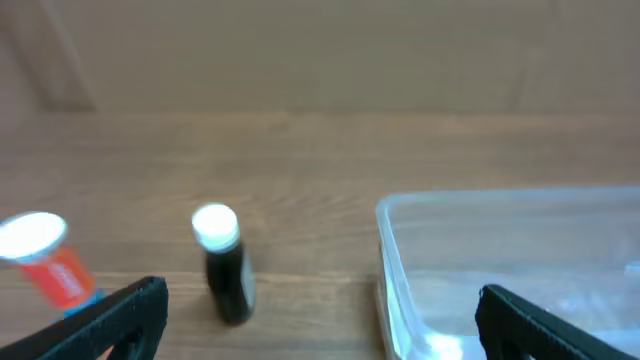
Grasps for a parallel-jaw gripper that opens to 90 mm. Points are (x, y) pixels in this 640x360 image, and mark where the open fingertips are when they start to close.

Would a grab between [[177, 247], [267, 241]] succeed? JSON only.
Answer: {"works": true}

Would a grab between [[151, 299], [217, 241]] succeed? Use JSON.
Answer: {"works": false, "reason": "finger_hits_object"}

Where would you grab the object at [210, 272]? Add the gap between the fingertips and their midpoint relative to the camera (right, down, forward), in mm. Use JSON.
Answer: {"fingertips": [[189, 261], [255, 240]], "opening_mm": 52, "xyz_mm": [-78, 55, 256]}

